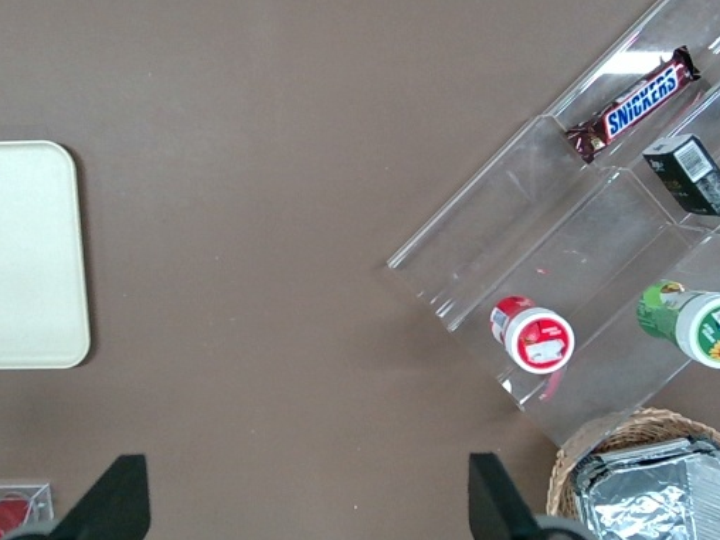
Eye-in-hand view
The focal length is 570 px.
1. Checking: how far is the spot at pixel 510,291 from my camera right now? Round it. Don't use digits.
Sixty-one centimetres.
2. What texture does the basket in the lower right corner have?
Woven, like wicker
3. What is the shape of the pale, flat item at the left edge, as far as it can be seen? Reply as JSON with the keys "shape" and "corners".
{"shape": "rectangle", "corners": "rounded"}
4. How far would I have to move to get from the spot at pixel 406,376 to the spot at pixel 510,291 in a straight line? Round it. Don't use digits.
Fifteen centimetres.
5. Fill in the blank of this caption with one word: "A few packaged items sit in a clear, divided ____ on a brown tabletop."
Tray
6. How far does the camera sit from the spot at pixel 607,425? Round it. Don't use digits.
Fifty-six centimetres.
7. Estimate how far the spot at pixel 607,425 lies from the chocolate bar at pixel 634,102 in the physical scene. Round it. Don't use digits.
Thirty-one centimetres.
